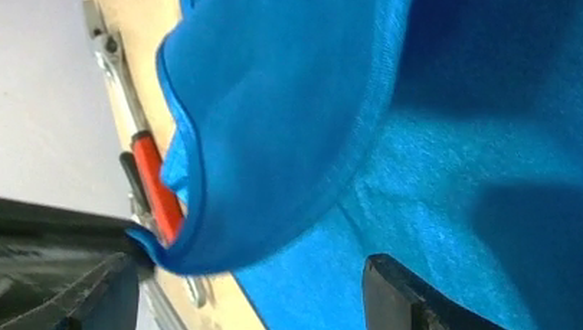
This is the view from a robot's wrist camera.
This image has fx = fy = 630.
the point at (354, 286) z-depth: 217 mm
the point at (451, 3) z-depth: 136 mm
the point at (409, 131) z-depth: 163 mm
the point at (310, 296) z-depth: 251 mm
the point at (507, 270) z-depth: 143 mm
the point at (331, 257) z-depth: 227 mm
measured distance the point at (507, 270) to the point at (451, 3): 60 mm
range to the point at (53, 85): 603 mm
